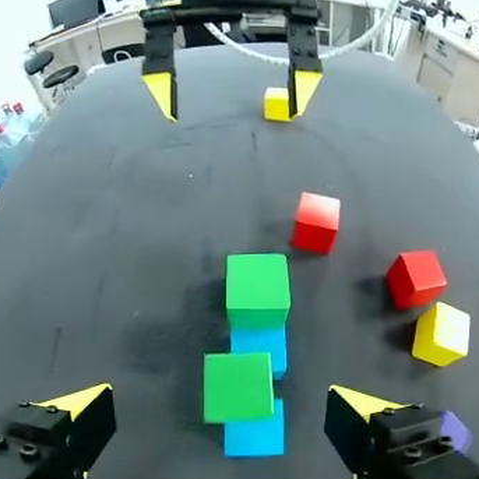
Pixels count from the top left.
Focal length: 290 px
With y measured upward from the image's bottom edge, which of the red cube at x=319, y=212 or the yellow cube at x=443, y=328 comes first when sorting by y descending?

the red cube

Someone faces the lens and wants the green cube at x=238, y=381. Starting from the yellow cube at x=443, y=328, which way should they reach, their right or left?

right

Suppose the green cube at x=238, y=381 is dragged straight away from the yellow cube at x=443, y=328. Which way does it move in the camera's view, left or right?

left

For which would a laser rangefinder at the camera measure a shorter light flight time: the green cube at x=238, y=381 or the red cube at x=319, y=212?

the green cube

